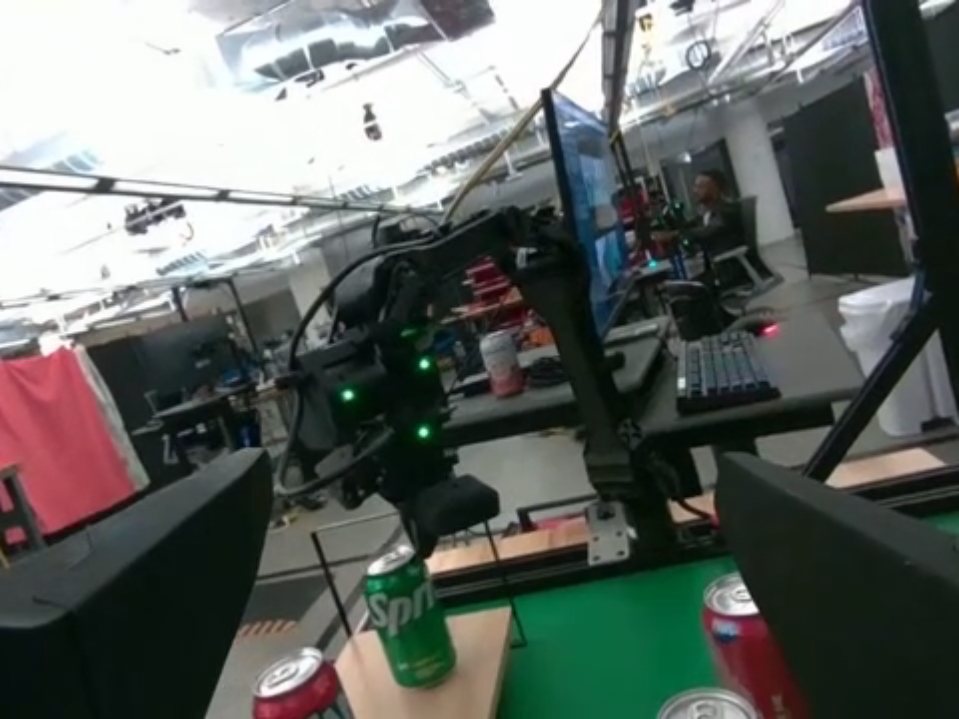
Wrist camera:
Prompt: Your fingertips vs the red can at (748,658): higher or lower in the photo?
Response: In the photo, the fingertips appear higher than the red can at (748,658).

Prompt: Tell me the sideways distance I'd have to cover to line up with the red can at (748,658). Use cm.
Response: The lateral shift required before the jaws line up with the red can at (748,658) is 20.2 cm right.

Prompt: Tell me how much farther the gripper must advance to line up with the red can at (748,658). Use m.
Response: The forward offset of the red can at (748,658) from the gripper's fingertips along the tool axis is 0.249 m.

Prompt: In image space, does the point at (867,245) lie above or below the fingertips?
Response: The point at (867,245) appears above the fingertips in the photo.

